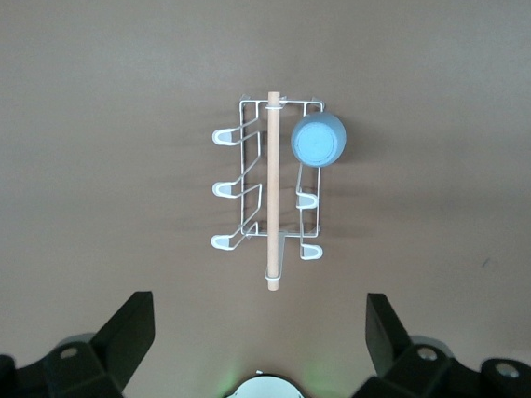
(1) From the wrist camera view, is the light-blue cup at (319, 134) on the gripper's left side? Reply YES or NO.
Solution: NO.
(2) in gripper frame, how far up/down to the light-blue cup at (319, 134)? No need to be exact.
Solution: The up/down offset of the light-blue cup at (319, 134) from the tool axis, in gripper coordinates, is 4 in up.
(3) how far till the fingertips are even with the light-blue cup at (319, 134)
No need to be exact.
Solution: Ignoring sideways offset, the light-blue cup at (319, 134) is ahead of the fingertips along the approach axis by 11 in.
